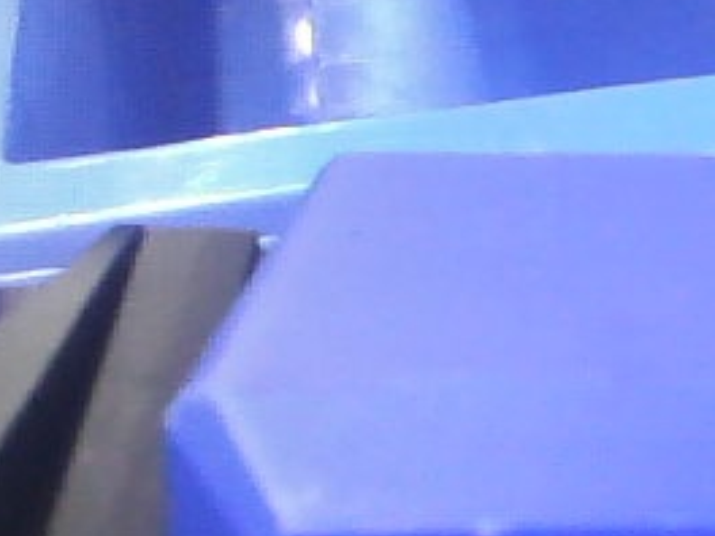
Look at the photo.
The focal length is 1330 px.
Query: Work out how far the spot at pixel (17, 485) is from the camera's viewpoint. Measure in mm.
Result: It's about 86 mm away.
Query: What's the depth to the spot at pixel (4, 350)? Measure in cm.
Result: Depth: 9.6 cm.
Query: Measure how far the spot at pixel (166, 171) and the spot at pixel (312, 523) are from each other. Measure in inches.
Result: Best guess: 8.1 in.
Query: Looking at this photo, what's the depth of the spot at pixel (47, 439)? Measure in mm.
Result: The camera is 91 mm from the spot at pixel (47, 439).
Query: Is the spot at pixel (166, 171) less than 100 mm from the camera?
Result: No
